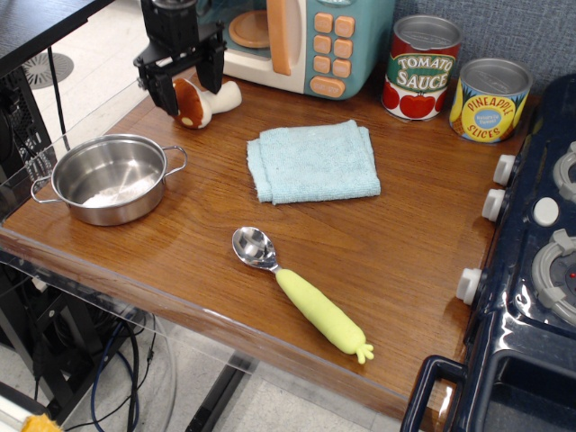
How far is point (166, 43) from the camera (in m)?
0.505
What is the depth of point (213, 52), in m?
0.535
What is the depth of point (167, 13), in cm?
47.5
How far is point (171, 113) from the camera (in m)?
0.535
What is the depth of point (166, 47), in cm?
50.7
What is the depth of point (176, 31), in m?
0.487
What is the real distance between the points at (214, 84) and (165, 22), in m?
0.090
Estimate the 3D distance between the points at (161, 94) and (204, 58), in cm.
6.2
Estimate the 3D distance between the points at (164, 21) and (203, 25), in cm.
5.6
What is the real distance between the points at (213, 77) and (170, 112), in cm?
6.0
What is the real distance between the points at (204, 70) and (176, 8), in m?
0.098
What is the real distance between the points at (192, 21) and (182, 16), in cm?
1.3
